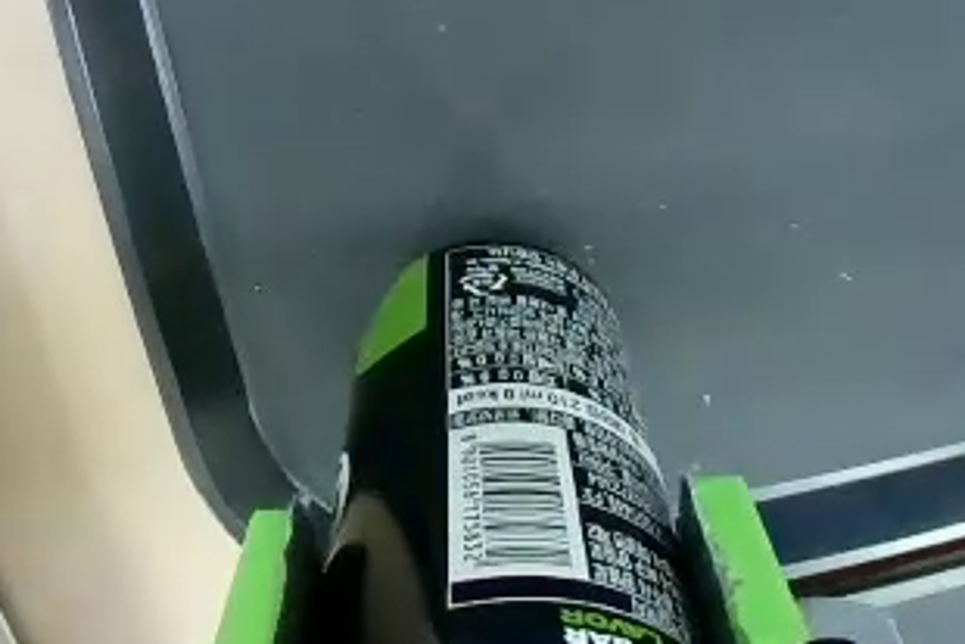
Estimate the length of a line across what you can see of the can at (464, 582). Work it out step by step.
Actual size ≈ 4.1 cm
Edges: (325, 572), (685, 600)
Apparent size = √((685 − 325)² + (600 − 572)²) = 361 px
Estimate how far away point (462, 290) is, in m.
0.175
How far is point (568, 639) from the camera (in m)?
0.102
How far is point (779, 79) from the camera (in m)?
0.211
